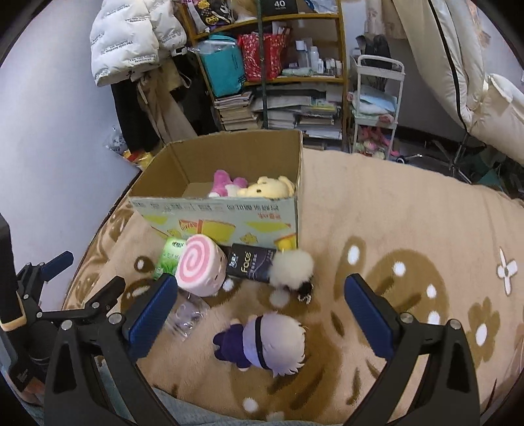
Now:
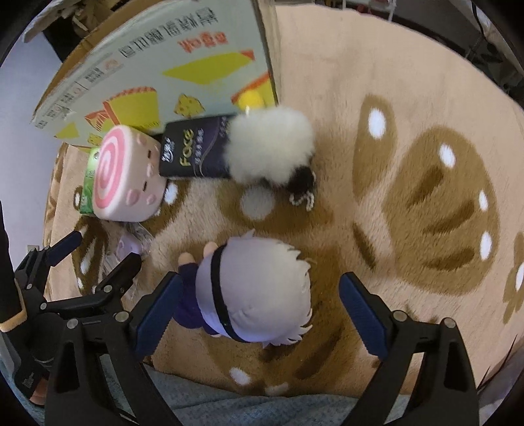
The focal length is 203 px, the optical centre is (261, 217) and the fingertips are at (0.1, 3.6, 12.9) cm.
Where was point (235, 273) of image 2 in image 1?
[267, 326]
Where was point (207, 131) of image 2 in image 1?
[259, 256]
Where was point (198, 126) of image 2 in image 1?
[253, 251]
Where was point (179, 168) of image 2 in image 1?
[239, 272]
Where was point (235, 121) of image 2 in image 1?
[275, 254]
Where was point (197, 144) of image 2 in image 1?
[253, 262]
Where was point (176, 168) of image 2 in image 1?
[237, 272]
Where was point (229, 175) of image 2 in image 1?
[268, 282]
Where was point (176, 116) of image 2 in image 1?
[240, 241]
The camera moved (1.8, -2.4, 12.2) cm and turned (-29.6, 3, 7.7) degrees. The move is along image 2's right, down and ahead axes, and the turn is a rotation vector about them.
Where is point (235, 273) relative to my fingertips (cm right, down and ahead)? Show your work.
In image 1: (267, 326)
Lens distortion: too large to triangulate
Estimated depth ≈ 10.3 cm
Right of the camera = (x - centre x) · depth / focal length = (235 - 261) · 10.3 / 203 = -1.3 cm
Down from the camera = (y - centre y) · depth / focal length = (273 - 217) · 10.3 / 203 = 2.8 cm
Offset = (right, down, depth) - fingertips = (-1.3, 2.8, 10.3) - (0.1, 3.6, 12.9) = (-1.4, -0.8, -2.6) cm
Between the fingers? maybe
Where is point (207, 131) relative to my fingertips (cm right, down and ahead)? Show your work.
In image 1: (259, 256)
Lens distortion: too large to triangulate
Estimated depth ≈ 12.5 cm
Right of the camera ≈ -3.6 cm
Down from the camera ≈ -5.8 cm
Offset = (right, down, depth) - fingertips = (-3.6, -5.8, 12.5) - (0.1, 3.6, 12.9) = (-3.7, -9.4, -0.4) cm
Between the fingers? no
